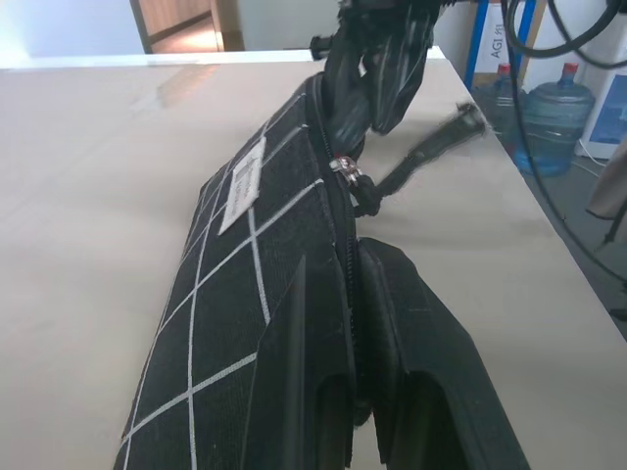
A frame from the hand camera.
### Which is closest to the camera between the spot at column 141, row 310 and the limp grid pouch located at column 244, row 294?
the limp grid pouch located at column 244, row 294

### What's the depth of the spot at column 189, row 417 in this frame?
~13 centimeters

### I need the actual distance from the limp grid pouch located at column 244, row 294 to the spot at column 336, row 310, not the on-screen one.
~8 centimeters

### How far back from the lens is the spot at column 227, row 407?
~11 centimeters

